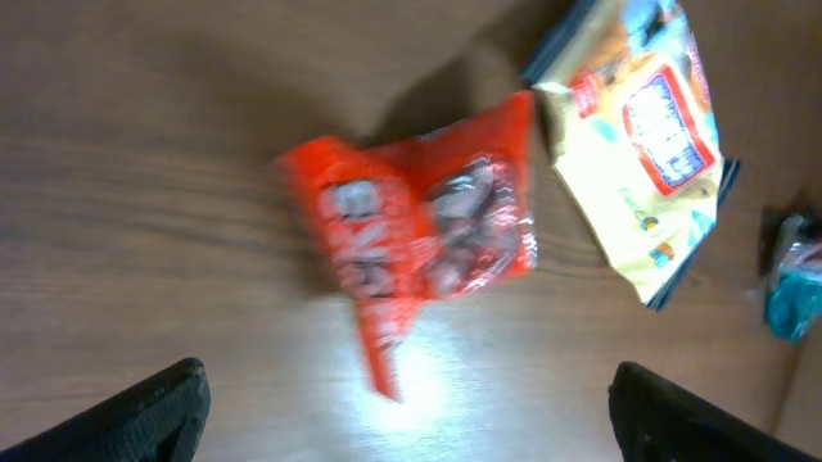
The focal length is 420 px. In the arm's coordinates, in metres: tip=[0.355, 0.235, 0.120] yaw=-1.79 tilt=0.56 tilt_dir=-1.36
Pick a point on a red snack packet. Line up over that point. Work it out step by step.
Red snack packet: pixel (415, 203)
Going straight down, the gripper lands at: (280, 256)
Error right in the picture: about 0.056 m
Error up in the picture: about 0.026 m
Picture right, in the arm's axes = (cos(yaw), sin(yaw)) = (cos(-1.79), sin(-1.79)) = (-0.217, -0.976)
Picture up, in the arm's axes = (-sin(yaw), cos(yaw)) = (0.976, -0.217)
Move = error right * picture right + error up * picture up = 0.056 * (-0.217, -0.976) + 0.026 * (0.976, -0.217) = (0.013, -0.060) m
Target = tip + move = (0.355, 0.235) + (0.013, -0.060) = (0.368, 0.175) m
Distance to move = sqrt(0.013^2 + (-0.060)^2) = 0.061 m
Already lined up (within 0.02 m)? 0.061 >= 0.02, so no
